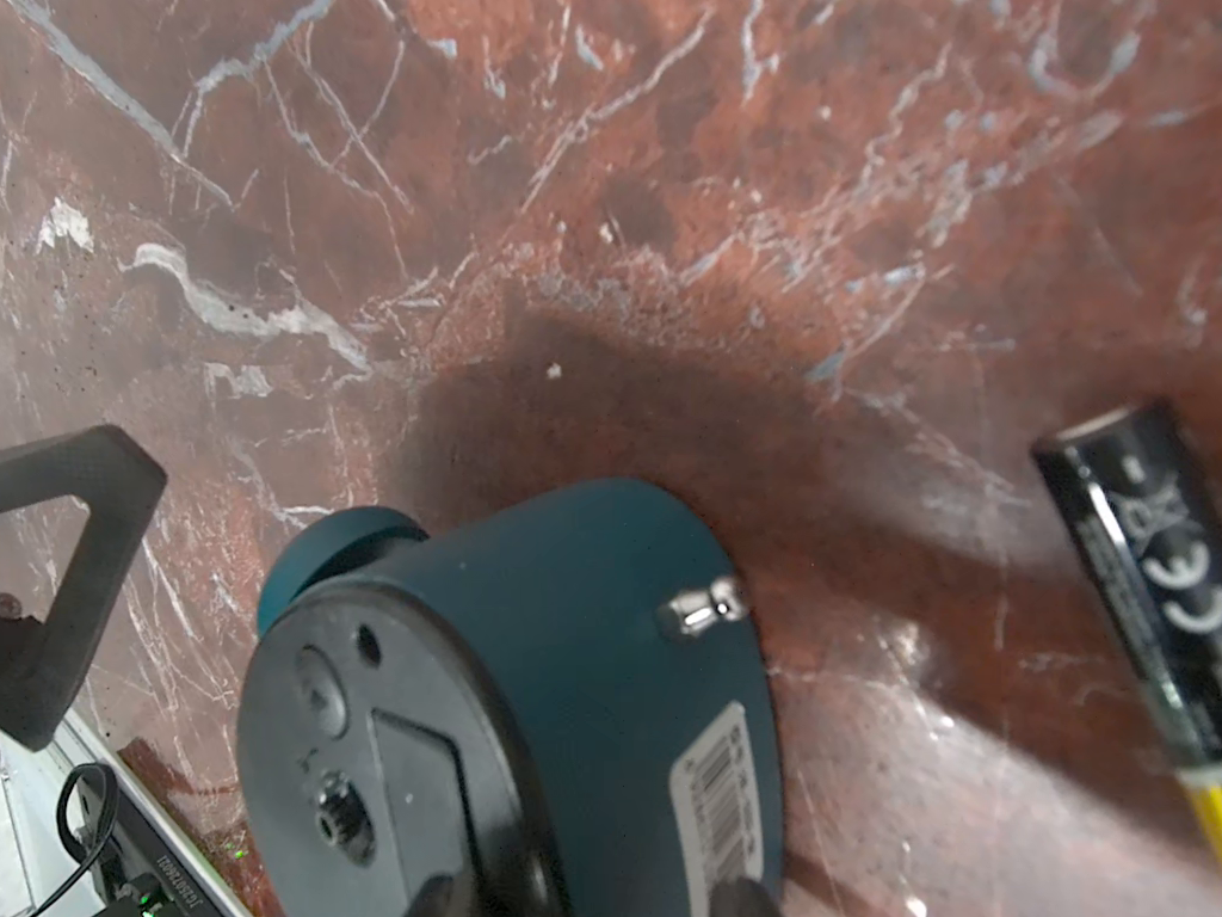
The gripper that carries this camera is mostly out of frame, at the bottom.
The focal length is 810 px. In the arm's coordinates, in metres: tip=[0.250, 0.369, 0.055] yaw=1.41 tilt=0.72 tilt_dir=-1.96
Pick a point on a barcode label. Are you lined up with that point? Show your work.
Barcode label: pixel (714, 775)
Spot straight below the gripper: (593, 908)
Gap right in the picture ≈ 0.001 m
Gap up in the picture ≈ 0.003 m
Picture right, in the arm's axes = (cos(yaw), sin(yaw)) = (cos(1.41), sin(1.41)) = (0.160, 0.987)
Picture up, in the arm's axes = (-sin(yaw), cos(yaw)) = (-0.987, 0.160)
Move = gap right * picture right + gap up * picture up = 0.001 * (0.160, 0.987) + 0.003 * (-0.987, 0.160) = (-0.003, 0.001) m
Target = tip + move = (0.250, 0.369) + (-0.003, 0.001) = (0.247, 0.370) m
Distance to move = sqrt((-0.003)^2 + 0.001^2) = 0.003 m
Lined up (within 0.02 m)? 0.003 < 0.02, so yes
